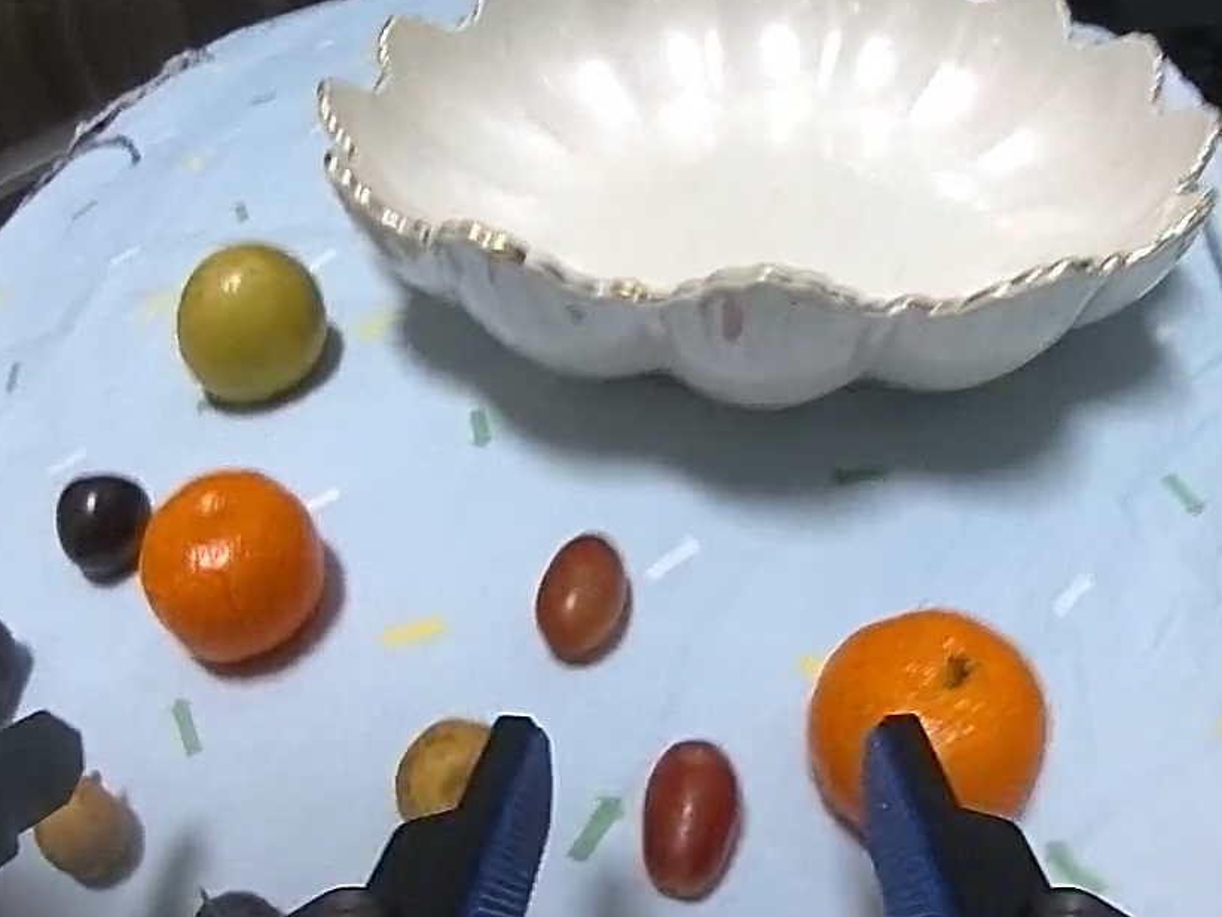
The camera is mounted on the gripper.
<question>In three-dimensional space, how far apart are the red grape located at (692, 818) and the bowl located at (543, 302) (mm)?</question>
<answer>In the real scene, the red grape located at (692, 818) and the bowl located at (543, 302) are separated by 112 millimetres, point to point.</answer>
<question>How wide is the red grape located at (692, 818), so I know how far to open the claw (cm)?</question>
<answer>From the image, the width of the red grape located at (692, 818) is estimated at 1.9 centimetres.</answer>
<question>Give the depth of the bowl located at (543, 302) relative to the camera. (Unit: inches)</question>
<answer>Measured from the camera, the bowl located at (543, 302) is 7.7 inches away.</answer>
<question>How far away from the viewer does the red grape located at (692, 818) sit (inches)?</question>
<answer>The red grape located at (692, 818) lies at roughly 6.4 inches from the camera.</answer>
